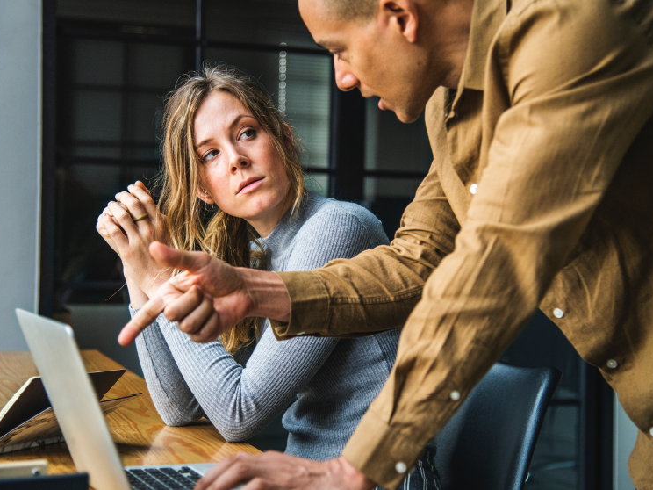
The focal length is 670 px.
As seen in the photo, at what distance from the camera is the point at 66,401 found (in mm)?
756

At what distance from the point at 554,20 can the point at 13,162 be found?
108 inches

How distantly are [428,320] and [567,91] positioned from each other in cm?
25

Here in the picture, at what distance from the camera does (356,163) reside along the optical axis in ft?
10.2

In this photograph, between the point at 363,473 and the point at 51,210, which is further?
the point at 51,210

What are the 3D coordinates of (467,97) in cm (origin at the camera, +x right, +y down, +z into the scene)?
(17, -18, 83)

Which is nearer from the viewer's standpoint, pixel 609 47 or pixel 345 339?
pixel 609 47

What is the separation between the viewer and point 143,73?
292 centimetres

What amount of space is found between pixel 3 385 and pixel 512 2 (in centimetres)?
145

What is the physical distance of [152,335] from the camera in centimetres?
135

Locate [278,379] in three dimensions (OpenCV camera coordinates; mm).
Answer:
(-82, 231, 1153)

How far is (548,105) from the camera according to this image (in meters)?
0.62

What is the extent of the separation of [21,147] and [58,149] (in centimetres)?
18

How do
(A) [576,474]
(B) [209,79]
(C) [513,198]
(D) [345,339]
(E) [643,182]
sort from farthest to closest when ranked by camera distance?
(A) [576,474], (B) [209,79], (D) [345,339], (E) [643,182], (C) [513,198]

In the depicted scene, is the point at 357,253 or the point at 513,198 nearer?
the point at 513,198

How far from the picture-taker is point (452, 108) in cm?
85

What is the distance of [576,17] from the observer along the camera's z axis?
64cm

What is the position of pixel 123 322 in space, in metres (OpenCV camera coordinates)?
(-0.89, 0.34, 2.93)

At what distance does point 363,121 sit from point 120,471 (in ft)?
8.47

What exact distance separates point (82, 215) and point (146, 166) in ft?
1.13

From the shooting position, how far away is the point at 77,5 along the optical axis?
2.84 meters

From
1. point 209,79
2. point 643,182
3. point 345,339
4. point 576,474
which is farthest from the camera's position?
point 576,474

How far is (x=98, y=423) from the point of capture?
0.64m
